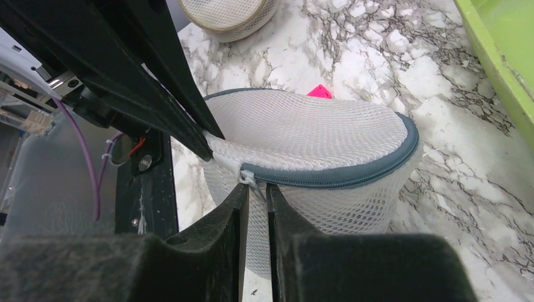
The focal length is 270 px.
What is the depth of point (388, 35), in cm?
34.6
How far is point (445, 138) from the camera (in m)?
0.263
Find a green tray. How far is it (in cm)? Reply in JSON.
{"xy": [497, 19], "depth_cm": 28.3}
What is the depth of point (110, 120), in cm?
43.6
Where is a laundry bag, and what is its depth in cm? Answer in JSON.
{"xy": [334, 149], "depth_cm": 15.8}
